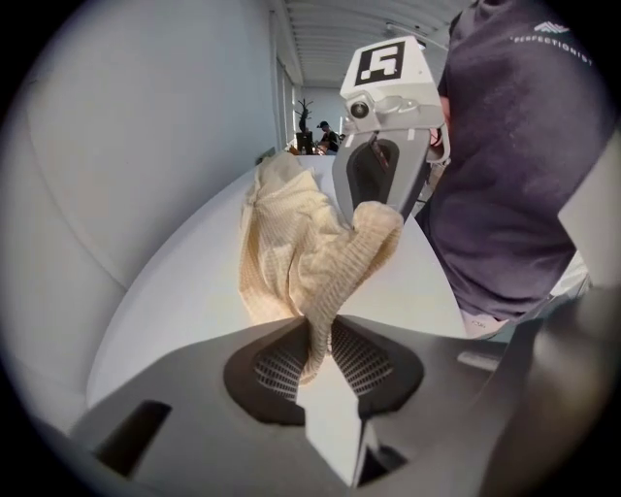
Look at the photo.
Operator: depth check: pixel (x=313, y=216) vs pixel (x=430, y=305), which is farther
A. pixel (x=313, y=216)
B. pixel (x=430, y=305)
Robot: A.
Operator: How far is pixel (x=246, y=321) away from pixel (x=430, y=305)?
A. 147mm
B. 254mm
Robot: B.
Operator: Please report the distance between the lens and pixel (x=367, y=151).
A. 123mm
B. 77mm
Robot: A.
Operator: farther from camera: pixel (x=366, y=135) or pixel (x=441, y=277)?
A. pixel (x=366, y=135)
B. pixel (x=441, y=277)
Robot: B.
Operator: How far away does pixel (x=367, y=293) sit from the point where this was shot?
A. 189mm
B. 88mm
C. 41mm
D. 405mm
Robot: A.
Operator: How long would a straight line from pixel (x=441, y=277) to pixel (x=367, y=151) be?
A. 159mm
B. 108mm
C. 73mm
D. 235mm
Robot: D.
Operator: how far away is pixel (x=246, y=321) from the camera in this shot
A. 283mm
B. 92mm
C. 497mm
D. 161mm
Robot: D.
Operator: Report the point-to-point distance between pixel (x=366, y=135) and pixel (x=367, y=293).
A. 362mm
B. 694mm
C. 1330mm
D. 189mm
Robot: D.
